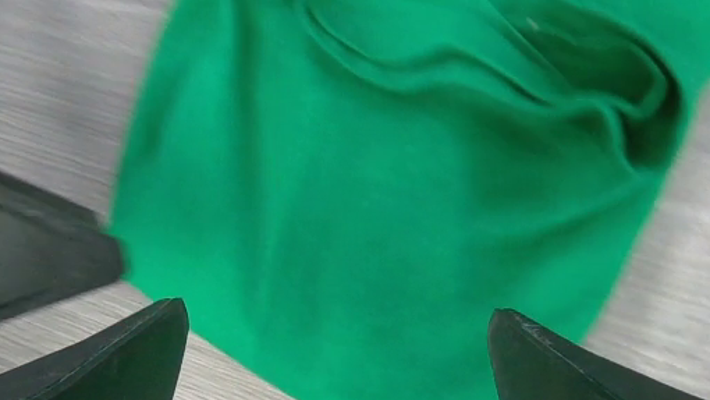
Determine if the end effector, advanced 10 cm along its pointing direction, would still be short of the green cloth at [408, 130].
Nope
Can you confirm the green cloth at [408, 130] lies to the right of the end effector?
Yep
